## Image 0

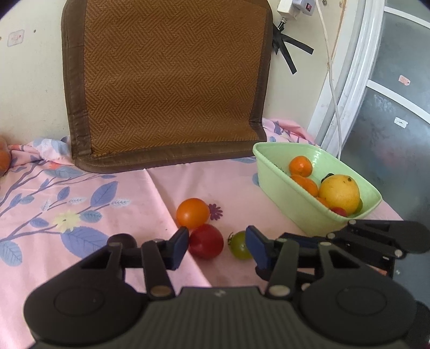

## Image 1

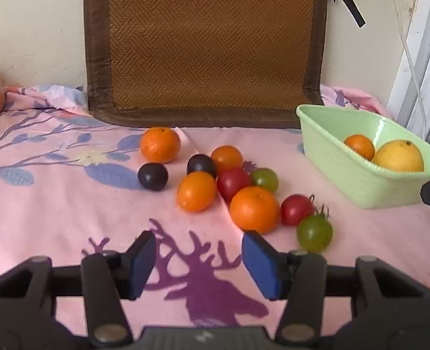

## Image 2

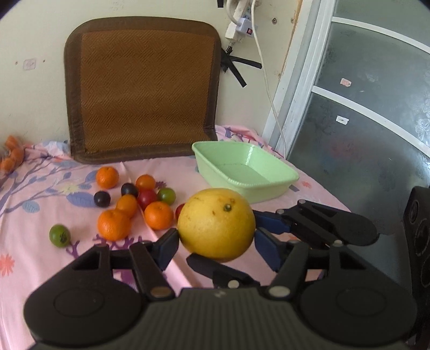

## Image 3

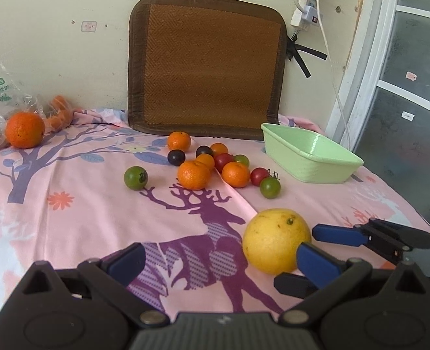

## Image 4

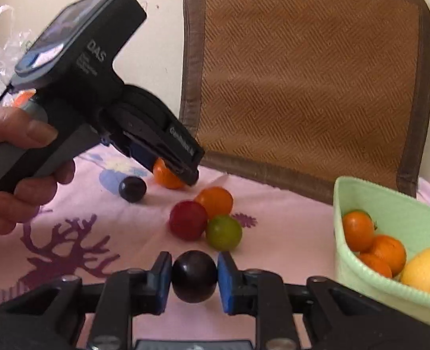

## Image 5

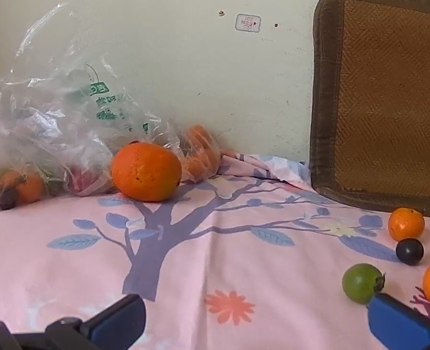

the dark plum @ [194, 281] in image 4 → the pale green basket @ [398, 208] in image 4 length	0.241 m
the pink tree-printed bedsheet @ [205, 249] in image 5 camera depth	0.278 m
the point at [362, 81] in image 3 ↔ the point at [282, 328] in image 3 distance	0.824 m
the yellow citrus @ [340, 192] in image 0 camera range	0.222 m
